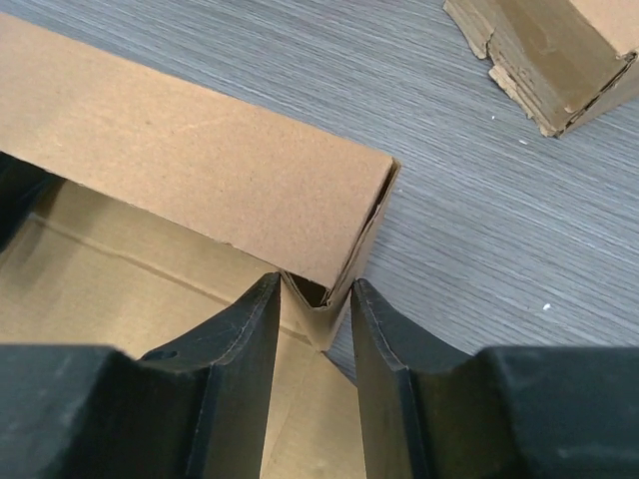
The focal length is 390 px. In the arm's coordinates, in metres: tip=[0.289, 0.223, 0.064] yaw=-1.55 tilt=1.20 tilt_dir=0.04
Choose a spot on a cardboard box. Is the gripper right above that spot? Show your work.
Cardboard box: at (562, 55)
Where the gripper would land: (313, 286)
Offset right in the image ≈ 0.117 m
Offset up in the image ≈ 0.111 m
Image right, in the arm's axes = (cos(yaw), sin(yaw)) = (cos(-1.55), sin(-1.55)) = (0.021, -1.000)
Image up, in the arm's axes = (-sin(yaw), cos(yaw)) = (1.000, 0.021)
Move = offset right × image right + offset up × image up = 0.117 × (0.021, -1.000) + 0.111 × (1.000, 0.021) = (0.113, -0.115) m
Target = tip + move = (0.289, 0.223) + (0.113, -0.115) = (0.402, 0.108) m
Length of the move = √(0.113² + (-0.115)²) = 0.161 m
Lined up (within 0.02 m)? 0.161 ≥ 0.02, so no
